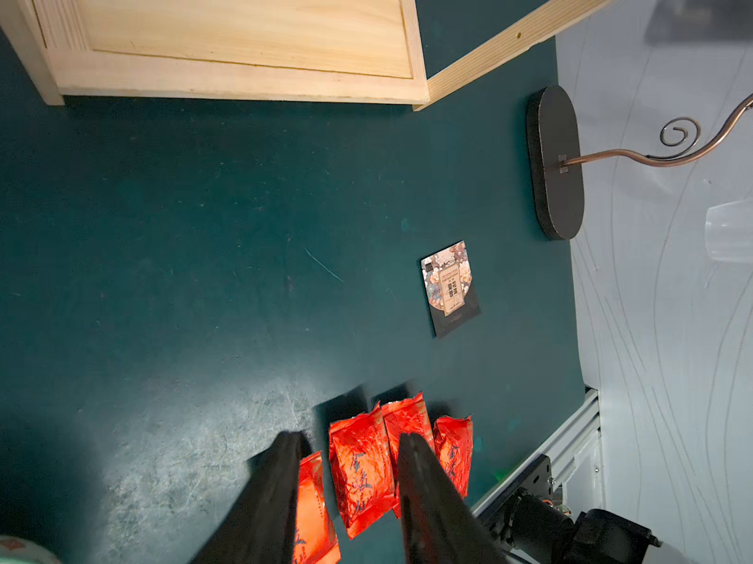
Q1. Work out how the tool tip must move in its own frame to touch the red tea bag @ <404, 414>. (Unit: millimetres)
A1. 53 millimetres to the right; 168 millimetres down; 157 millimetres forward

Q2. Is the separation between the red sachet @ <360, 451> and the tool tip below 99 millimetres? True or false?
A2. false

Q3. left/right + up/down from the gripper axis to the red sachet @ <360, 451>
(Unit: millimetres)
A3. 8 millimetres to the right; 159 millimetres down

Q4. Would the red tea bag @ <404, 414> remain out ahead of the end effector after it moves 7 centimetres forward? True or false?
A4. true

